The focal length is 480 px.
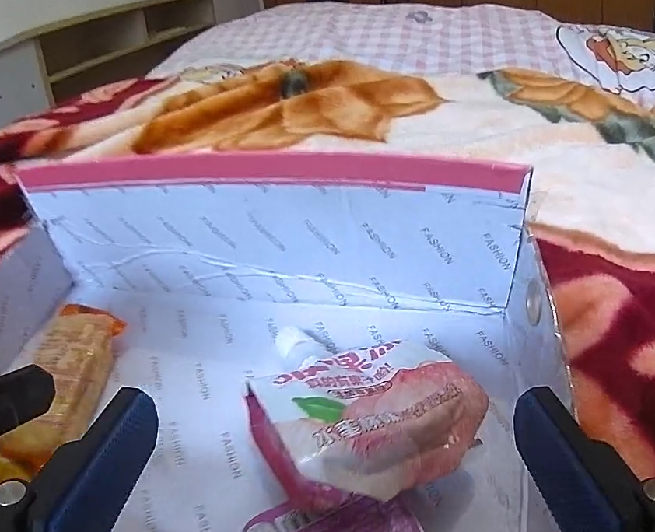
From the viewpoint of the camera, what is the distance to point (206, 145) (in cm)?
48.8

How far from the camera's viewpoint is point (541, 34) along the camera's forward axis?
0.698m

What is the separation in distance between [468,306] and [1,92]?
1.585 meters

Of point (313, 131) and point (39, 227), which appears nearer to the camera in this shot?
point (39, 227)

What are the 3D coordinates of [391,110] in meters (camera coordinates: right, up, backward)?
(0.072, 0.175, -0.514)

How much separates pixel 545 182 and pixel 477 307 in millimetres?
187

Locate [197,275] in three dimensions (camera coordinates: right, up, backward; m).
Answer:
(-0.071, -0.005, -0.255)

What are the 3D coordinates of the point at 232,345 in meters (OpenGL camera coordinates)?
(-0.048, -0.040, -0.235)

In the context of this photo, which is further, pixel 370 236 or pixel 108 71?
pixel 108 71

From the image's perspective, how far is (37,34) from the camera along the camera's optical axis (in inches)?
41.98

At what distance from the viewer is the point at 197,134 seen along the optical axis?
20.07 inches

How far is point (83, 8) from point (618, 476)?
2184mm

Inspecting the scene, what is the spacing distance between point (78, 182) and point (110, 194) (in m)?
0.021

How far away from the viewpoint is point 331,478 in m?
0.125

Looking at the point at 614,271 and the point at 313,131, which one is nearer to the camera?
the point at 614,271

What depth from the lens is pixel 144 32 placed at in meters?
1.546

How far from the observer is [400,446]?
0.137 meters

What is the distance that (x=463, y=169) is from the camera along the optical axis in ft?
0.575

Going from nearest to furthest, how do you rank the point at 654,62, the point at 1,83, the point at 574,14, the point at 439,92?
1. the point at 439,92
2. the point at 654,62
3. the point at 1,83
4. the point at 574,14

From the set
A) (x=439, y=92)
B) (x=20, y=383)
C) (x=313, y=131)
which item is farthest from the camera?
(x=439, y=92)

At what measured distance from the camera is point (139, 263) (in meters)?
0.258

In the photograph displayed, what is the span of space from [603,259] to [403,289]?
0.139 metres

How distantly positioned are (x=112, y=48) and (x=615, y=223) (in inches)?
67.50
